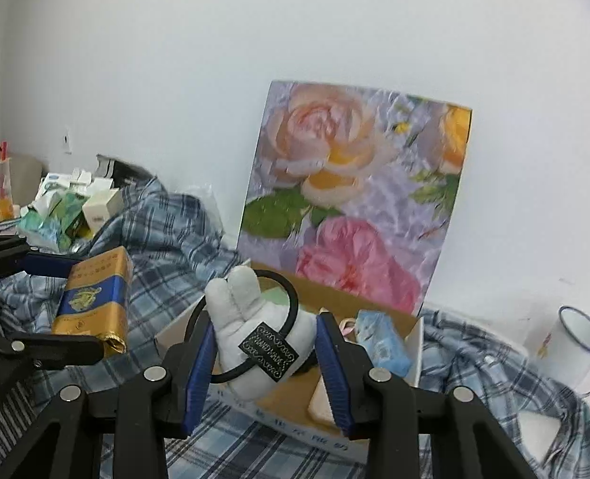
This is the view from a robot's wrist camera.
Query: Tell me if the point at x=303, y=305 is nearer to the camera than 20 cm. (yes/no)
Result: No.
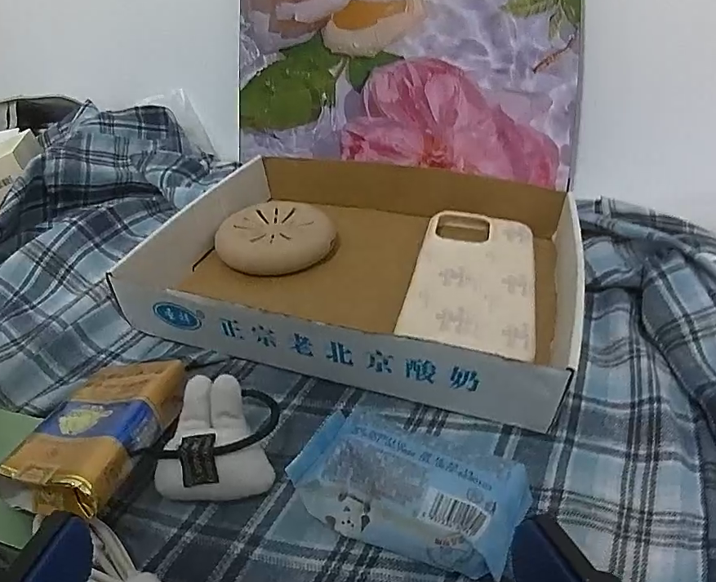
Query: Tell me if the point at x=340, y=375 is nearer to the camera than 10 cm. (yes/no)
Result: No.
